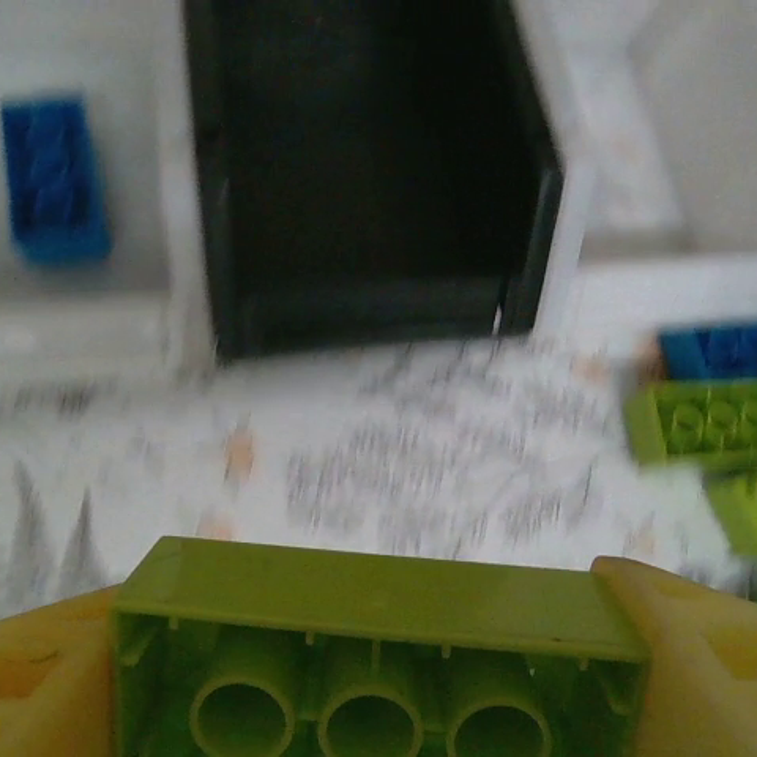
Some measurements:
Of the two ends of the x-interval covering the blue lego near (55,185) and the green lego near (257,650), which, left or right, is set by the blue lego near (55,185)?
[A] right [B] left
=> B
Someone ordered these by distance from the lens, farthest first: the blue lego near (55,185), then the green lego near (257,650). Is that correct or wrong?
[A] wrong [B] correct
=> B
Which vertical edge of the frame is the closest one to the blue lego near (55,185), right or left?
[A] left [B] right
=> A
A laser rangefinder at the camera fires one pulse that strikes both the green lego near (257,650) and the blue lego near (55,185). Does the reflection off the green lego near (257,650) come back earlier?
[A] yes [B] no
=> A
